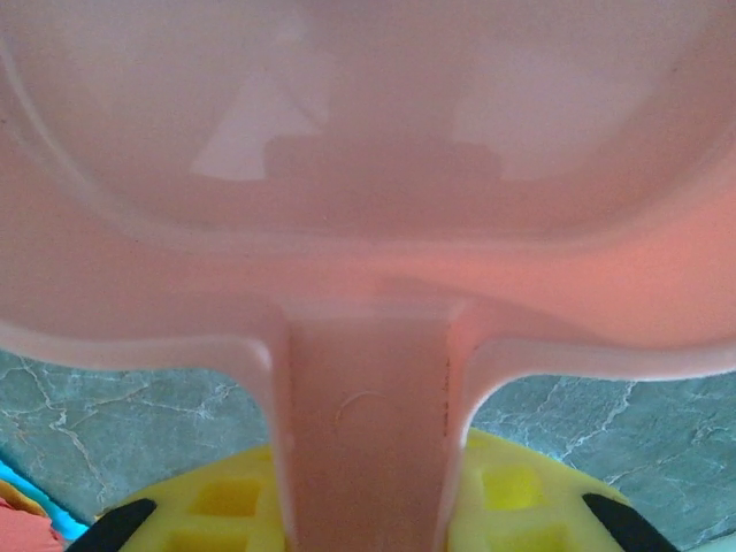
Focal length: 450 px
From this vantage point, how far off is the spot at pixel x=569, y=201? about 3.1 in
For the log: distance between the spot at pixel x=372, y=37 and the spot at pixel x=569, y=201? about 1.7 in
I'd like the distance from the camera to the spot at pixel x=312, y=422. about 2.4 in
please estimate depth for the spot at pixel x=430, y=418 about 2.4 in
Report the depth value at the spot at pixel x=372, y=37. about 2.9 in
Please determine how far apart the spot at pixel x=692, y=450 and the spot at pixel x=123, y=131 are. about 7.4 in
